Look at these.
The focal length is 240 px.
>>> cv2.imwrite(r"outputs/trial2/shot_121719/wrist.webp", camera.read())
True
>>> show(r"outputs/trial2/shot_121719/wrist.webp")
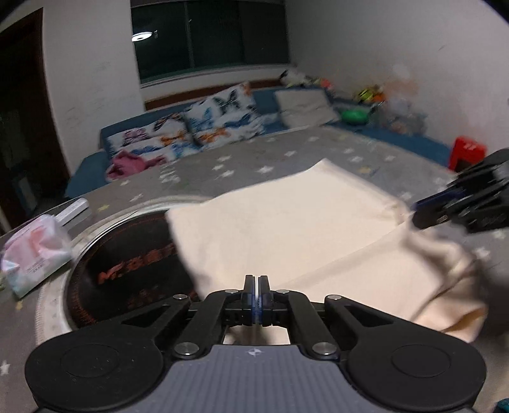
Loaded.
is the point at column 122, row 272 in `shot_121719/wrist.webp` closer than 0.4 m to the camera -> yep
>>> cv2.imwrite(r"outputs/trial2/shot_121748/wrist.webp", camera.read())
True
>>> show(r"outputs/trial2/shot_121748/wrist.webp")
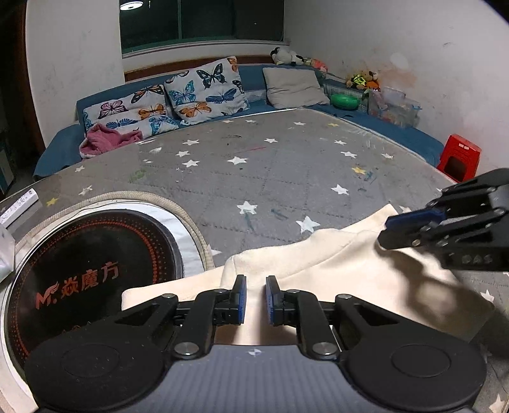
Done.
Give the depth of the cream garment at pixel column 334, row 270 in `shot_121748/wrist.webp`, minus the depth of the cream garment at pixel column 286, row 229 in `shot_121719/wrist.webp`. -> -0.100 m
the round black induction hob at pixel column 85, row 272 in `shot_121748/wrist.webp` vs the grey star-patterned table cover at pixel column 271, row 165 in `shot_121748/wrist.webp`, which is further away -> the grey star-patterned table cover
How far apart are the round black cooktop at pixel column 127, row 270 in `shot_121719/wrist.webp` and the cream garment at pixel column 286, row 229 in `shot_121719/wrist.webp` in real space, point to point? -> approx. 0.201 m
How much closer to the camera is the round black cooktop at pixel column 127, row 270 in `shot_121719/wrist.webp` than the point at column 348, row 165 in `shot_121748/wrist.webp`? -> 0.097 m
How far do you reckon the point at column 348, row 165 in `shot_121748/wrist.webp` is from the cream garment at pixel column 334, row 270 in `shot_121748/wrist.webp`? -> approx. 0.231 m
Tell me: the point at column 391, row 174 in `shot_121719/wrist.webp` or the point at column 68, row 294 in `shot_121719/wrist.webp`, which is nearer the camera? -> the point at column 68, row 294 in `shot_121719/wrist.webp`
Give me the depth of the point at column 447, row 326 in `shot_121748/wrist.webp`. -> approx. 0.133 m
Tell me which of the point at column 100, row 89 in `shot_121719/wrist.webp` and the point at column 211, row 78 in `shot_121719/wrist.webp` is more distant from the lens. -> the point at column 211, row 78 in `shot_121719/wrist.webp`
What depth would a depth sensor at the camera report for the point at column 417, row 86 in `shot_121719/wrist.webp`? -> approx. 1.499 m
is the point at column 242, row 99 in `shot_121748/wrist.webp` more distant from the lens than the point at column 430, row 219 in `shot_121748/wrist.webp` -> yep
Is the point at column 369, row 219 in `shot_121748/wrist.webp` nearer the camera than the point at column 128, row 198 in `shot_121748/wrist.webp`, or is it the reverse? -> the point at column 369, row 219 in `shot_121748/wrist.webp`
